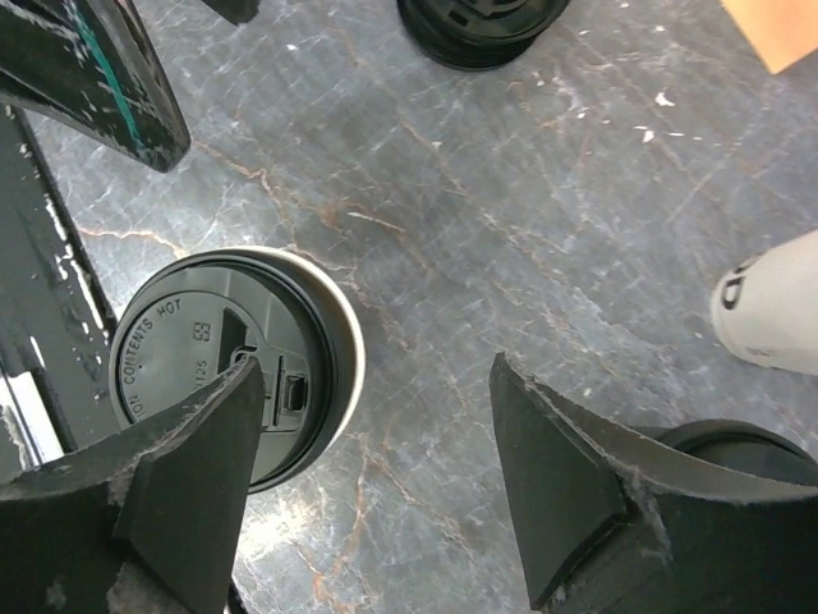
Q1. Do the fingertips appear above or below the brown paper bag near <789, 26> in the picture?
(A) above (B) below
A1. (B) below

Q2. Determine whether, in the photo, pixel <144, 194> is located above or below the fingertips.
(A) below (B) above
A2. (B) above

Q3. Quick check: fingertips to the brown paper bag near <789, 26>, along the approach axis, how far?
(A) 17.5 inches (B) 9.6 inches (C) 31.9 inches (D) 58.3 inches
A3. (B) 9.6 inches

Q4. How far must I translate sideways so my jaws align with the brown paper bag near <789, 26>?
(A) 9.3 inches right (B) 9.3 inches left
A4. (A) 9.3 inches right

